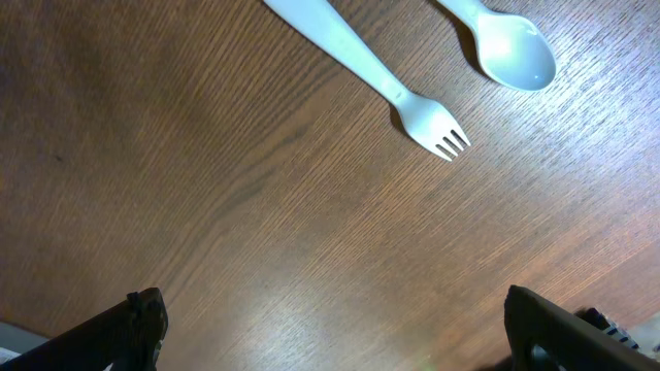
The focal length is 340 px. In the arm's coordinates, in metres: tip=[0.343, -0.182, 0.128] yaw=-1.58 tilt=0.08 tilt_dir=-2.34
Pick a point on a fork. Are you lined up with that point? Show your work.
Fork: pixel (312, 17)
Spot straight below the gripper: (316, 140)
Error right in the picture: about -0.002 m
Error up in the picture: about 0.072 m
Picture right, in the arm's axes = (cos(yaw), sin(yaw)) = (cos(-1.58), sin(-1.58)) = (-0.009, -1.000)
Picture up, in the arm's axes = (-sin(yaw), cos(yaw)) = (1.000, -0.009)
Move = error right * picture right + error up * picture up = -0.002 * (-0.009, -1.000) + 0.072 * (1.000, -0.009) = (0.072, 0.001) m
Goal = tip + move = (0.343, -0.182) + (0.072, 0.001) = (0.415, -0.181) m
Length of the move = sqrt(0.072^2 + 0.001^2) = 0.072 m
Lined up (within 0.02 m)? 0.072 >= 0.02, so no
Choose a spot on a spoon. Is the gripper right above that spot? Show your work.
Spoon: pixel (514, 52)
Spot straight below the gripper: (316, 140)
Error right in the picture: about 0.110 m
Error up in the picture: about 0.056 m
Picture right, in the arm's axes = (cos(yaw), sin(yaw)) = (cos(-1.58), sin(-1.58)) = (-0.009, -1.000)
Picture up, in the arm's axes = (-sin(yaw), cos(yaw)) = (1.000, -0.009)
Move = error right * picture right + error up * picture up = 0.110 * (-0.009, -1.000) + 0.056 * (1.000, -0.009) = (0.055, -0.111) m
Goal = tip + move = (0.343, -0.182) + (0.055, -0.111) = (0.398, -0.293) m
Length of the move = sqrt(0.055^2 + (-0.111)^2) = 0.124 m
Lined up (within 0.02 m)? 0.124 >= 0.02, so no
